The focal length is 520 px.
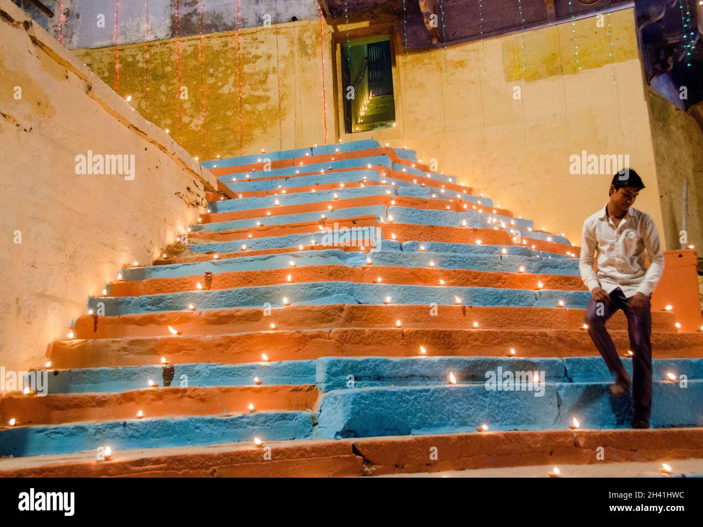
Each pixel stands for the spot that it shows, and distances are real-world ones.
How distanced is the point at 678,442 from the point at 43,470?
12.6ft

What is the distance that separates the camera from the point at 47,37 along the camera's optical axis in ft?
15.8

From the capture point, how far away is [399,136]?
10415 millimetres

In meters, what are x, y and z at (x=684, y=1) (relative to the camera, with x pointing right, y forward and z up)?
(5.68, 8.89, 4.45)

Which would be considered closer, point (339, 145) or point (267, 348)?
point (267, 348)

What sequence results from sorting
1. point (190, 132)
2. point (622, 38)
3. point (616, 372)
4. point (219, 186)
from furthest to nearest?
point (190, 132) → point (622, 38) → point (219, 186) → point (616, 372)

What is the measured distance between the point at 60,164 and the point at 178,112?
22.6ft

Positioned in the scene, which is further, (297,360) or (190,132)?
(190,132)

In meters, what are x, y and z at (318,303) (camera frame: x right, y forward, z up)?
(-0.28, 4.51, -0.34)

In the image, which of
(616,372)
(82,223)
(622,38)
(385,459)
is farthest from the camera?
(622,38)

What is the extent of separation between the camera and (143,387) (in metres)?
3.94

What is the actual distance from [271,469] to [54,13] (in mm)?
12827

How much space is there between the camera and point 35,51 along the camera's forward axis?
4.67m

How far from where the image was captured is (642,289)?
3.34m

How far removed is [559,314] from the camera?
4.83m

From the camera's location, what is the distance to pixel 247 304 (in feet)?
15.4

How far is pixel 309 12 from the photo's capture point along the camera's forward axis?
11.0 meters

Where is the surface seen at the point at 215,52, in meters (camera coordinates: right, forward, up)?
(-2.92, 11.20, 4.53)

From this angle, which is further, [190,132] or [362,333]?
[190,132]

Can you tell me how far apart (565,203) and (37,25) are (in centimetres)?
807

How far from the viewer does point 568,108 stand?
9.39 m

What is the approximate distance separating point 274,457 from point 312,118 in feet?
28.7

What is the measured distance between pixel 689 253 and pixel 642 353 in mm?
2739
